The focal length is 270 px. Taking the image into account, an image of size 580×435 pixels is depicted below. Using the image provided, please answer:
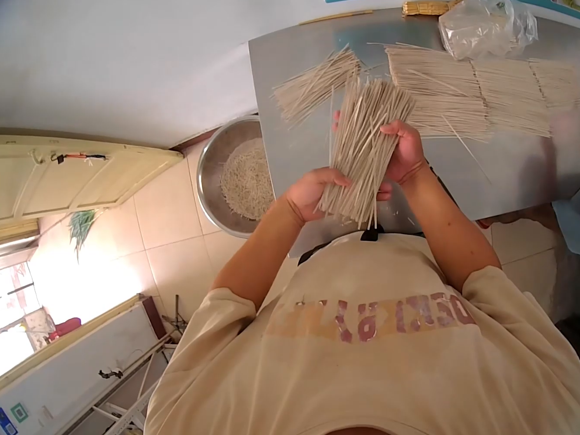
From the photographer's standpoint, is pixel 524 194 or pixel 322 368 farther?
pixel 524 194

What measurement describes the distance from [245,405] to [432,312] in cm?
21.6

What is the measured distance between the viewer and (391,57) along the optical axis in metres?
0.620

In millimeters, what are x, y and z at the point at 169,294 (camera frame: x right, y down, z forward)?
(-937, 564, 1830)

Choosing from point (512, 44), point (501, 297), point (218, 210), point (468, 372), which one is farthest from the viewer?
point (218, 210)

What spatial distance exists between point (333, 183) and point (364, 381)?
317 millimetres

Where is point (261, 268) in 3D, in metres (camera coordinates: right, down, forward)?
(-0.049, 0.084, 0.439)

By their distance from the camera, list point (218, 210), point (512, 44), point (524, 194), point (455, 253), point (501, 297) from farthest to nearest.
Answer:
point (218, 210) > point (524, 194) > point (512, 44) > point (455, 253) > point (501, 297)

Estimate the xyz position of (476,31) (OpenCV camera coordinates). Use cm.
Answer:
(43.2, -47.4, 41.6)

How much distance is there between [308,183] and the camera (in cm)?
43.2

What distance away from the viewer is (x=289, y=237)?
0.465m

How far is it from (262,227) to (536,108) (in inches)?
33.89

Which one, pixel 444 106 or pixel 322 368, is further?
pixel 444 106

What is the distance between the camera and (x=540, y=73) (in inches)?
18.81

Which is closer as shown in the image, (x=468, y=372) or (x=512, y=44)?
(x=468, y=372)

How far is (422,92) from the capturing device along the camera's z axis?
1.948 ft

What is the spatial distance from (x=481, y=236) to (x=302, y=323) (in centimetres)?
31.6

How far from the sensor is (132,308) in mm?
1670

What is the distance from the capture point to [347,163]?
430mm

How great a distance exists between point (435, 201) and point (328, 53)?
547 millimetres

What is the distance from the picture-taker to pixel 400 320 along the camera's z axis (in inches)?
9.97

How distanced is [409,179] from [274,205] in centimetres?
24.0

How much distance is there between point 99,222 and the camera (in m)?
1.934
